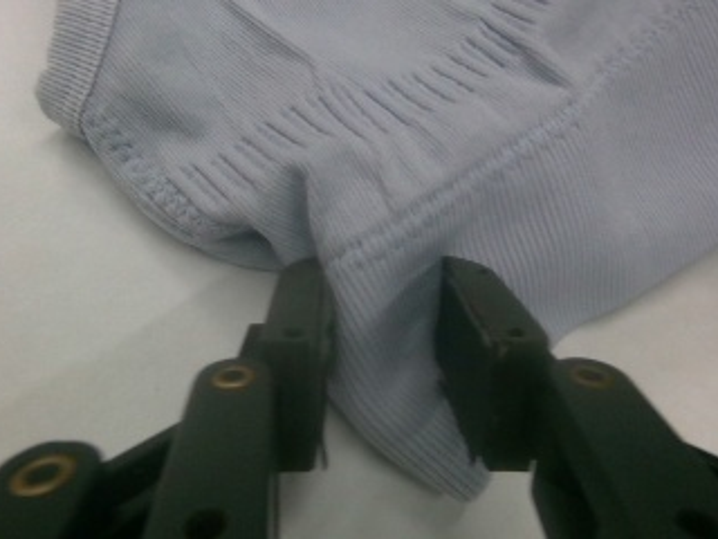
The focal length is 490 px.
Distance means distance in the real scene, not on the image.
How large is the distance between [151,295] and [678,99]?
133mm

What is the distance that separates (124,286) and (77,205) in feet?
0.081

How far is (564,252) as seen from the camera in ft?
0.348

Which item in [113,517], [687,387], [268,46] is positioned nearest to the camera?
[113,517]

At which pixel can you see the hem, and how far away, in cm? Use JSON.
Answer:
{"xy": [422, 135], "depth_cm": 9.9}

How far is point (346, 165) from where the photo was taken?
0.095 meters

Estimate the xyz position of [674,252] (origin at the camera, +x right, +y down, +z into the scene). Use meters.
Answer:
(0.077, -0.004, 0.123)

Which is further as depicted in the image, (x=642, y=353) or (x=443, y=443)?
(x=642, y=353)

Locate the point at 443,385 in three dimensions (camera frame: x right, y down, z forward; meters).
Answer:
(0.015, 0.021, 0.090)

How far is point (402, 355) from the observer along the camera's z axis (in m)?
0.092

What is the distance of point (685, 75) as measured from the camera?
0.121 m

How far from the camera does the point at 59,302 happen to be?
10.1 centimetres

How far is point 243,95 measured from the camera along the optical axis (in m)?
0.106

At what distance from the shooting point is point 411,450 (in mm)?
89

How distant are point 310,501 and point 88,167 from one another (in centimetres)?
8.8

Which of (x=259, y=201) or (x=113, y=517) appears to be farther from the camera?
(x=259, y=201)

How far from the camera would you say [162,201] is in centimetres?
9.7

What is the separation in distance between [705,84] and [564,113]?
49 millimetres
